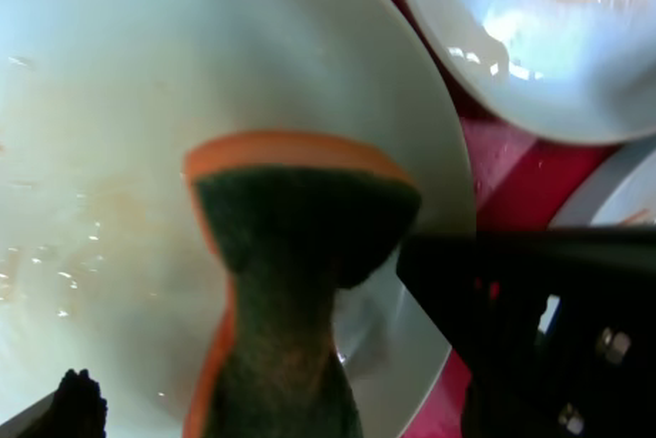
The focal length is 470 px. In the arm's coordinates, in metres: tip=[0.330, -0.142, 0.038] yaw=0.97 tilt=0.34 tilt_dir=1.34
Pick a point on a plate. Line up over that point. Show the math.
Plate: at (56, 82)
Going straight down, the gripper lands at: (257, 358)
Error right in the image: about -0.039 m
Error up in the image: about 0.062 m
Image right, in the arm's axes = (cos(yaw), sin(yaw)) = (cos(0.97), sin(0.97)) = (0.565, 0.825)
Image up, in the arm's axes = (-sin(yaw), cos(yaw)) = (-0.825, 0.565)
Move = error right * image right + error up * image up = -0.039 * (0.565, 0.825) + 0.062 * (-0.825, 0.565) = (-0.073, 0.003) m
Goal = tip + move = (0.330, -0.142) + (-0.073, 0.003) = (0.257, -0.139) m
Distance to move = sqrt((-0.073)^2 + 0.003^2) = 0.073 m
Already lined up (within 0.02 m)? 0.073 >= 0.02, so no
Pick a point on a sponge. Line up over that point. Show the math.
Sponge: at (305, 200)
Going straight down, the gripper lands at: (257, 358)
Error right in the image: about 0.009 m
Error up in the image: about 0.039 m
Image right, in the arm's axes = (cos(yaw), sin(yaw)) = (cos(0.97), sin(0.97)) = (0.565, 0.825)
Image up, in the arm's axes = (-sin(yaw), cos(yaw)) = (-0.825, 0.565)
Move = error right * image right + error up * image up = 0.009 * (0.565, 0.825) + 0.039 * (-0.825, 0.565) = (-0.027, 0.029) m
Goal = tip + move = (0.330, -0.142) + (-0.027, 0.029) = (0.303, -0.113) m
Distance to move = sqrt((-0.027)^2 + 0.029^2) = 0.040 m
Already lined up (within 0.02 m)? 0.040 >= 0.02, so no
